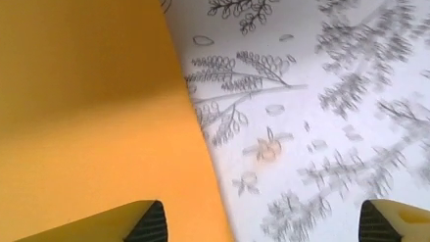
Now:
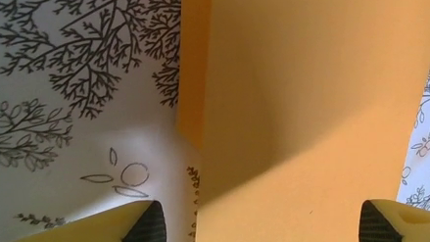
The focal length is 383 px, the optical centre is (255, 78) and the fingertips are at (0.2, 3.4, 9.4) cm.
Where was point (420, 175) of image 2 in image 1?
[278, 180]
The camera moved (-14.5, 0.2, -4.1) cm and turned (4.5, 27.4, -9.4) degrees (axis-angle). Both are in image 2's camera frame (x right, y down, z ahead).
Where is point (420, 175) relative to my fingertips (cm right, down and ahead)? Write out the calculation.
Match in image 1: (278, 180)
Lens distortion: small
With the camera's turn undone = (278, 180) rotated by (-4.5, -27.4, 9.4) degrees = (60, 212)
Disparity in x = 60 - 420 = -360 px
Pixels from centre = 60 - 255 = -195 px
Depth = (focal length × move right - pixels from centre × move ahead) / disparity = (383 × (-14.5) - (-195) × (-4.1)) / (-360) = (-5553.5 - 799.5) / (-360) = -6353 / (-360) = 17.6 cm
Right of the camera = (x - centre x) × depth / focal length = (420 - 255) × 17.6 / 383 = 7.6 cm
Down from the camera = (y - centre y) × depth / focal length = (175 - 78) × 17.6 / 383 = 4.5 cm
Offset = (right, down, depth) - fingertips = (7.6, 4.5, 17.6) - (0.2, 3.4, 9.4) = (7.4, 1.1, 8.2) cm
Between the fingers? no
